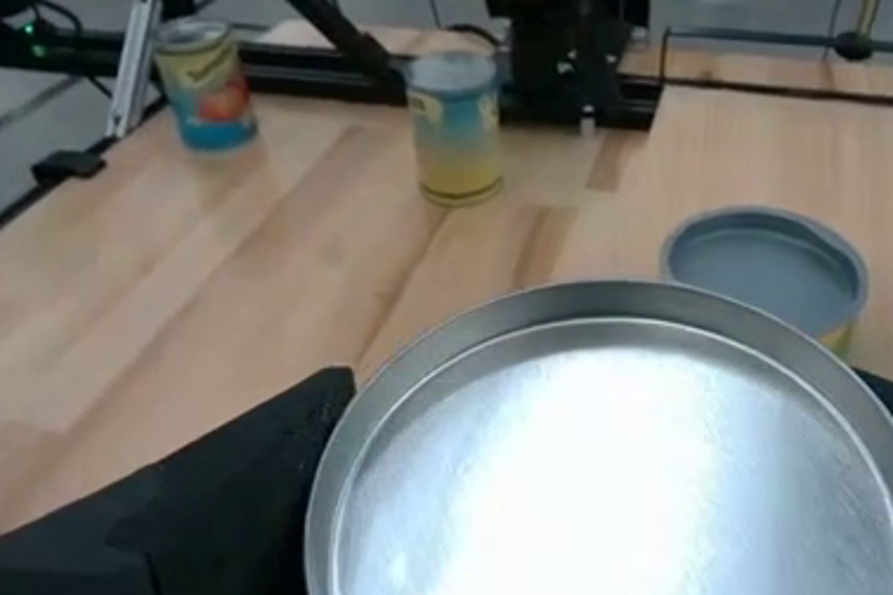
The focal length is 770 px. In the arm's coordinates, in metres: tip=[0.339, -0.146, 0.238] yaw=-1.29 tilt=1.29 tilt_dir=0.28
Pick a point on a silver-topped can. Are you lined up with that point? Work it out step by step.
Silver-topped can: at (620, 485)
Going straight down, the gripper lands at: (604, 394)
Offset right in the image: about 0.000 m
Offset up in the image: about -0.019 m
Image right, in the arm's axes = (cos(yaw), sin(yaw)) = (cos(-1.29), sin(-1.29)) = (0.277, -0.961)
Image up, in the arm's axes = (-sin(yaw), cos(yaw)) = (0.961, 0.277)
Move = offset right * image right + offset up * image up = 0.000 * (0.277, -0.961) + (-0.019) * (0.961, 0.277) = (-0.018, -0.005) m
Goal = tip + move = (0.339, -0.146) + (-0.018, -0.005) = (0.321, -0.151) m
Length of the move = sqrt((-0.018)^2 + (-0.005)^2) = 0.019 m
Lined up (within 0.02 m)? 0.019 < 0.02, so yes
